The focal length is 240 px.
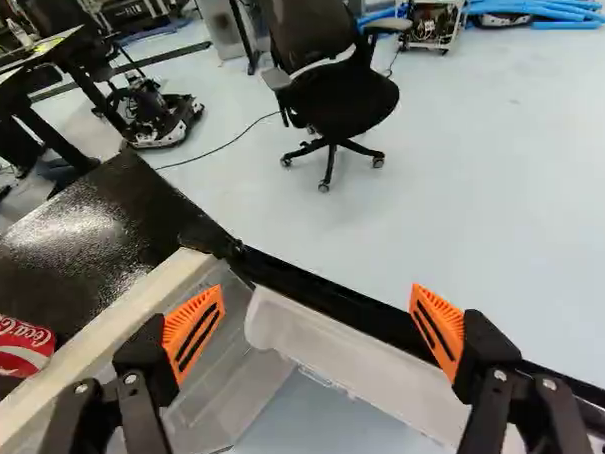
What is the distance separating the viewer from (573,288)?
85.7 cm

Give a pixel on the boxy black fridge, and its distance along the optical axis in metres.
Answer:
(116, 208), 0.420 metres

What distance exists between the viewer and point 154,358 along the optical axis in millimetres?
112

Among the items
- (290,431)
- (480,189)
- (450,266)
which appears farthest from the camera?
(480,189)

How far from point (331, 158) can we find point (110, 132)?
236.2cm

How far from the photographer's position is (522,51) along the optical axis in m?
1.965

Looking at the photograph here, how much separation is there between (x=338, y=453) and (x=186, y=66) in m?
4.136

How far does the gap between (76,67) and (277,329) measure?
2561 millimetres

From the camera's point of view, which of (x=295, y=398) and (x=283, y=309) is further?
(x=295, y=398)

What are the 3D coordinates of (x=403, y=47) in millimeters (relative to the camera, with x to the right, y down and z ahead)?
(1003, -1777, 2360)

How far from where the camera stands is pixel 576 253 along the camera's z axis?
930 mm

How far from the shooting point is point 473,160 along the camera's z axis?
52.90 inches

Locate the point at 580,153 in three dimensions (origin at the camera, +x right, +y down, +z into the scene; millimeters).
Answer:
(1545, -412, 1209)

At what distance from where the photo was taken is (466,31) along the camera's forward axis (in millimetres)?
2375

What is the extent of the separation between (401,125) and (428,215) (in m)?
0.800

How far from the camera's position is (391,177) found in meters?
1.401

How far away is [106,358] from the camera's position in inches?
10.89

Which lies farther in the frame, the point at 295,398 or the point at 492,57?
the point at 492,57
